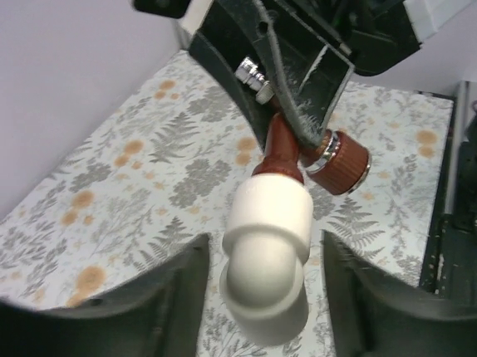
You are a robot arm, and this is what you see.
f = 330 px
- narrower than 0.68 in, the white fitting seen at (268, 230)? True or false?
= false
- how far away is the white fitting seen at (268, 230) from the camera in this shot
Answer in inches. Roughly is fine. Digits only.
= 5
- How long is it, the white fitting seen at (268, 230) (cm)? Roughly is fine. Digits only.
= 7
